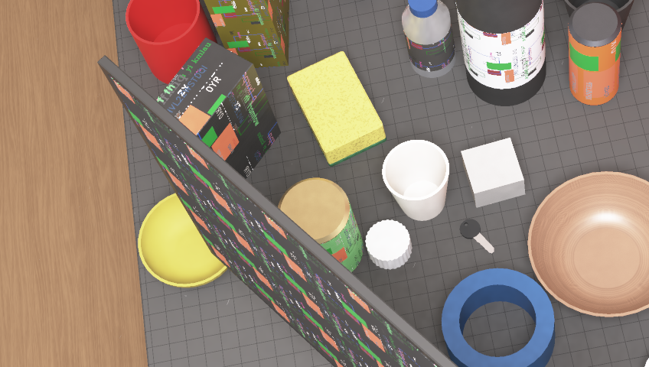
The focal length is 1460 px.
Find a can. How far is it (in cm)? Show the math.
Pixel: (594, 53)
Opposite edges: (569, 53), (619, 53)
Span in the image = 619 - 569 = 50 px
True span ~ 5.1 cm
Distance from the camera = focal length * true span / span in the image = 1460 * 5.1 / 50 = 148.9 cm
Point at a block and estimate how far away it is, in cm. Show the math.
Pixel: (493, 172)
Opposite edges: (486, 145), (501, 201)
Span in the image = sqrt((501 - 486)**2 + (201 - 145)**2) = 58 px
True span ~ 6.1 cm
Distance from the camera = focal length * true span / span in the image = 1460 * 6.1 / 58 = 153.6 cm
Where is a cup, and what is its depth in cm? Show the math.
Pixel: (417, 178)
Opposite edges: (409, 216), (419, 140)
Span in the image = sqrt((419 - 409)**2 + (216 - 140)**2) = 77 px
True span ~ 8.1 cm
Distance from the camera = focal length * true span / span in the image = 1460 * 8.1 / 77 = 153.6 cm
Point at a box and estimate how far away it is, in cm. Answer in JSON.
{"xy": [223, 105], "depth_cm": 148.5}
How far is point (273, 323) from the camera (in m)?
1.538
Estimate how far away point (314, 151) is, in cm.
161.6
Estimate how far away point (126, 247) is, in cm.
260.4
